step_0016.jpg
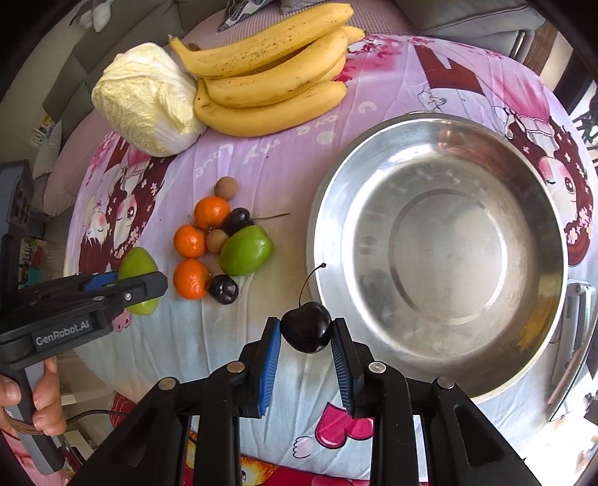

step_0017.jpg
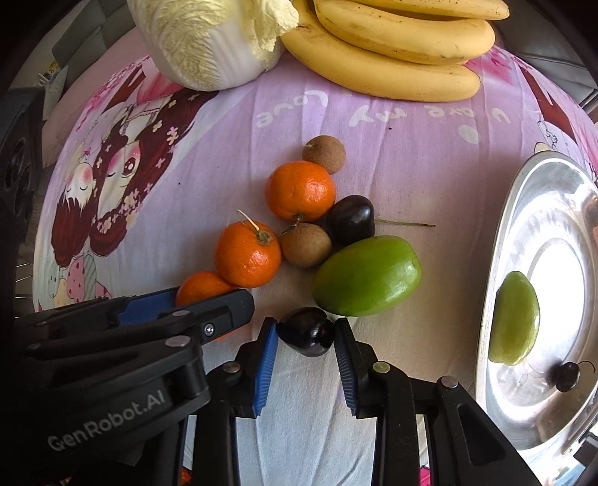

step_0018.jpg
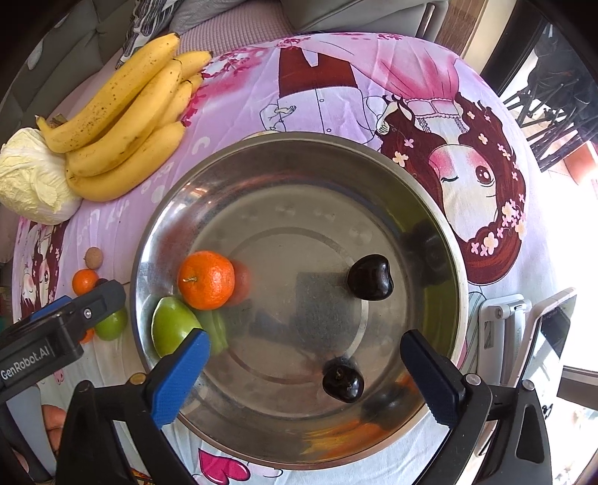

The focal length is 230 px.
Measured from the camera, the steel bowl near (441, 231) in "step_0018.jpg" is 12.1 centimeters away.
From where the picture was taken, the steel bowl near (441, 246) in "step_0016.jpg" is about 16.3 centimeters away.
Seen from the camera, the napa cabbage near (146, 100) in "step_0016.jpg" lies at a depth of 14.1 centimeters.
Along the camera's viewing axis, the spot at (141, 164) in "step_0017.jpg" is 16.4 centimeters out.
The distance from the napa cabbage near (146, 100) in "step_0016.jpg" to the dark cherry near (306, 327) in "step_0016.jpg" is 24.5 centimeters.
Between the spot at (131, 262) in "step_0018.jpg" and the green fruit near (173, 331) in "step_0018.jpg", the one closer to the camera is the green fruit near (173, 331) in "step_0018.jpg".
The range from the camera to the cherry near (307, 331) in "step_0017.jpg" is 10.6 centimeters.
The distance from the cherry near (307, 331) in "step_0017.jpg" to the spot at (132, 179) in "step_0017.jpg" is 20.9 centimeters.
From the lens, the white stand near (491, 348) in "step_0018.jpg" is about 13.3 centimeters away.
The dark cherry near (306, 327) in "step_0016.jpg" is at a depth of 11.5 centimeters.
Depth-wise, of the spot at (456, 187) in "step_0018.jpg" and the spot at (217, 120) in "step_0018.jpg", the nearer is the spot at (456, 187) in "step_0018.jpg".
